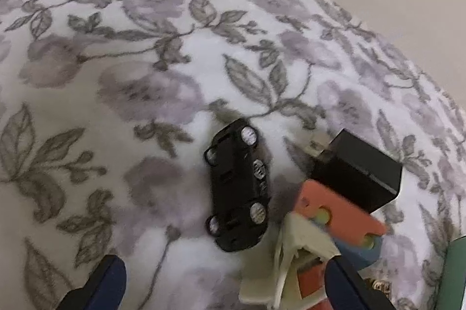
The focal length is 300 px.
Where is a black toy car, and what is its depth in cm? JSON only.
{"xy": [237, 224], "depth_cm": 15.3}
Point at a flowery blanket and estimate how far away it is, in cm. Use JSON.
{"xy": [31, 95], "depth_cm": 17.1}
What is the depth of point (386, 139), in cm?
24.8
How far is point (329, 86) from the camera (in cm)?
25.2
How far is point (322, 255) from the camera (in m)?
0.141
